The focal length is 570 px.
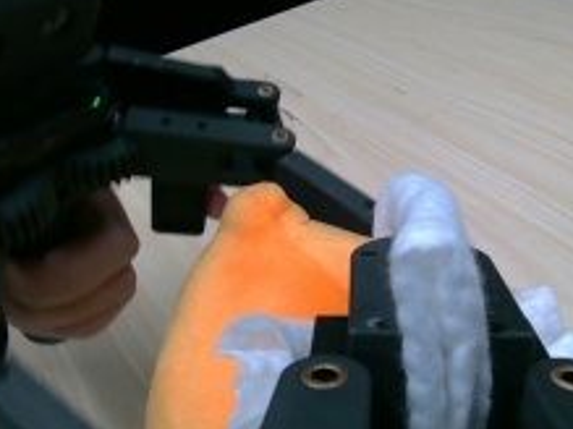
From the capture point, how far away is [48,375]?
277 mm

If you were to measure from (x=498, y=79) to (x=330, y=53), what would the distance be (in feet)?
0.51

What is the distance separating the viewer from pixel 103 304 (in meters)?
0.20

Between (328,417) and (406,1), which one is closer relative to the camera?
(328,417)

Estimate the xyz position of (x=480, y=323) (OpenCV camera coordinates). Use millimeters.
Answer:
(27, 15, 75)

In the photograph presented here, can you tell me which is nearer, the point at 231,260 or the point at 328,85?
the point at 231,260

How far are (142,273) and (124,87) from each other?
0.16m

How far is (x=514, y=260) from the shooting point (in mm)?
276

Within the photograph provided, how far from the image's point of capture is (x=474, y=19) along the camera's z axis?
52.1 centimetres

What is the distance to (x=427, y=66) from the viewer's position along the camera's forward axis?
0.46m

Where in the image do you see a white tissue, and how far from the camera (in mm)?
(440,323), 75 mm

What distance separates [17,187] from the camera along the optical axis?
15.7 cm

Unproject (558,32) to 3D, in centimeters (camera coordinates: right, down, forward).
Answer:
(23.5, -15.8, 47.3)

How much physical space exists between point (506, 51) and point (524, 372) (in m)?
0.44

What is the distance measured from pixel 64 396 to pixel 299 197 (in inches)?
6.42

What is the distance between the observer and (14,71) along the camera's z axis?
15.6 cm

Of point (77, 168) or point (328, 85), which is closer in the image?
point (77, 168)

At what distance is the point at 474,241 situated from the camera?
11.48 inches
